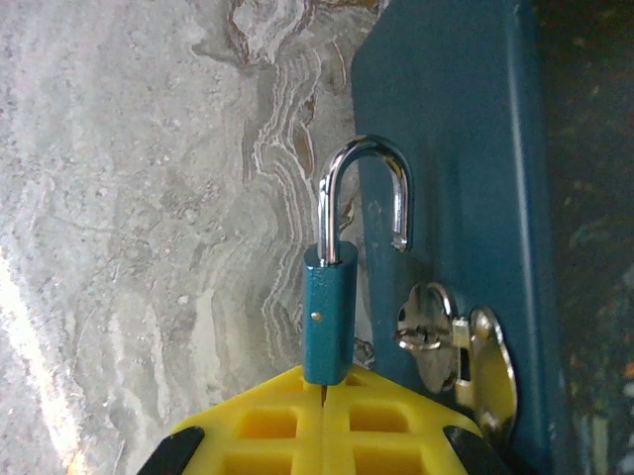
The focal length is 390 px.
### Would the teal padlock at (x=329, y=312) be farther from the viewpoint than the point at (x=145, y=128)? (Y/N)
N

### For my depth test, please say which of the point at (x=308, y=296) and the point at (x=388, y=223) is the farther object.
point at (x=388, y=223)

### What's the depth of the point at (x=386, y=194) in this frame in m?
0.099

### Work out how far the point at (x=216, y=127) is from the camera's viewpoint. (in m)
0.114

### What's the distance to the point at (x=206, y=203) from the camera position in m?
0.113

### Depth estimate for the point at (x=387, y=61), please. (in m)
0.094

